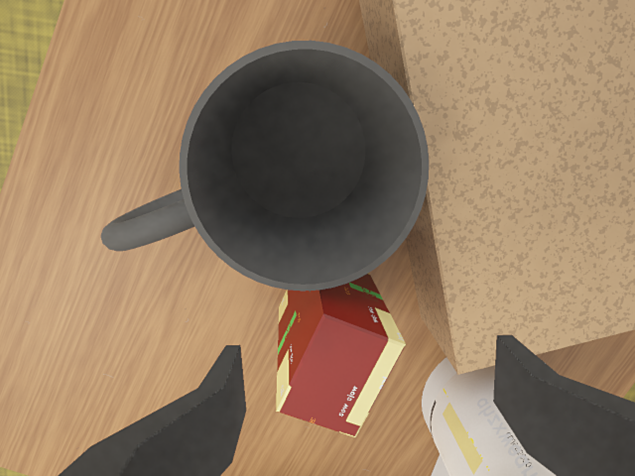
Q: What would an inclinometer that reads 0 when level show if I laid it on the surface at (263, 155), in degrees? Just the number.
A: 0
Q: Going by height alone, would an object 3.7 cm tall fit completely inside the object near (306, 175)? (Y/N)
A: Y.
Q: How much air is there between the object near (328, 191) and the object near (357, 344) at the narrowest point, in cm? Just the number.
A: 0.4
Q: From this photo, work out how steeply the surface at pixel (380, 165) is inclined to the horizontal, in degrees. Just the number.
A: 84
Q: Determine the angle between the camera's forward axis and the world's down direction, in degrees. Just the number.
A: 17
